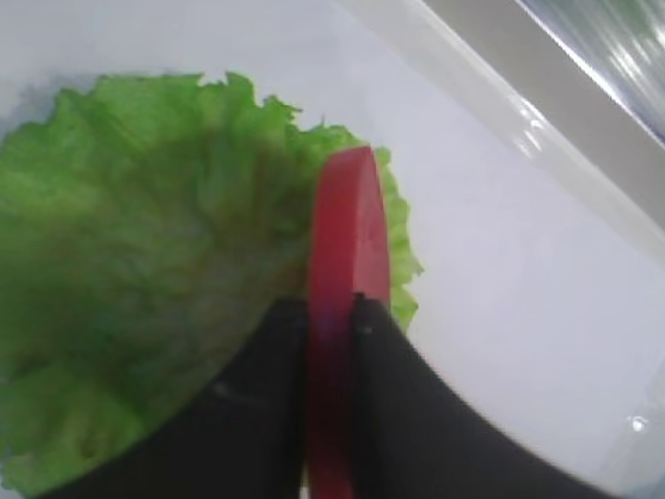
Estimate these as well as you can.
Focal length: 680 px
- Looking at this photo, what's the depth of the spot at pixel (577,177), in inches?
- About 9.1 in
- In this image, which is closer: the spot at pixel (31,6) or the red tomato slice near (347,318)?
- The red tomato slice near (347,318)
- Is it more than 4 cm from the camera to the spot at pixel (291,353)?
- Yes
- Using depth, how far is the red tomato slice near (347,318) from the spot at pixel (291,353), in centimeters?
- About 1.7 cm
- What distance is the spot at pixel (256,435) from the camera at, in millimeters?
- About 75 mm
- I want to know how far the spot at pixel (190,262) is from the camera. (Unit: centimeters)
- About 17.9 cm
